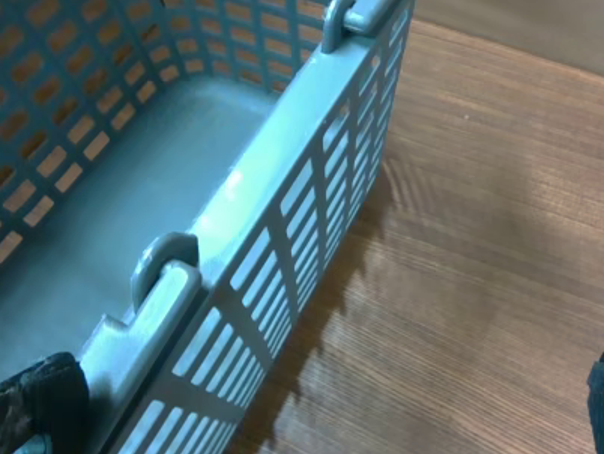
Measured left/right from the fingertips, the basket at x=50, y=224 sits 25 centimetres left.
In the pointing direction, the distance still to close between the jaws and the basket is 30 centimetres.
